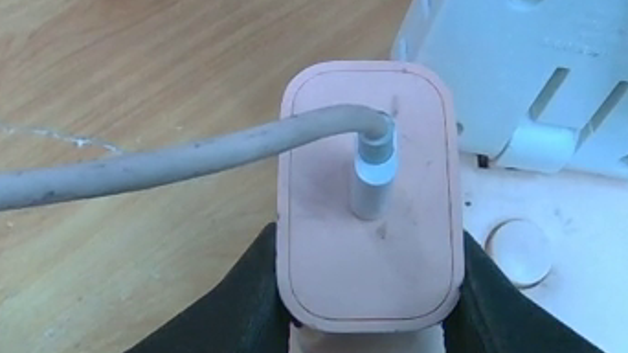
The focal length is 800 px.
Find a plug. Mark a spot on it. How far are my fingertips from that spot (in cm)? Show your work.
Where the fingertips would meet: at (375, 245), depth ~ 14.9 cm
Plug: at (368, 267), depth ~ 11.2 cm
Ahead = object depth - fingertip depth = 11.2 - 14.9 = -3.7 cm
Right of the fingertips ~ -0.1 cm
Down from the fingertips ~ -0.1 cm
Distance = sqrt(ahead**2 + right**2 + down**2) = sqrt((-3.7)**2 + (-0.1)**2 + (-0.1)**2) = 3.7 cm
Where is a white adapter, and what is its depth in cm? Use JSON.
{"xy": [540, 10], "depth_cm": 12.9}
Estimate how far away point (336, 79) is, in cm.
12.1
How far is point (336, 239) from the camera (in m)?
0.113
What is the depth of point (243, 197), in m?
0.189
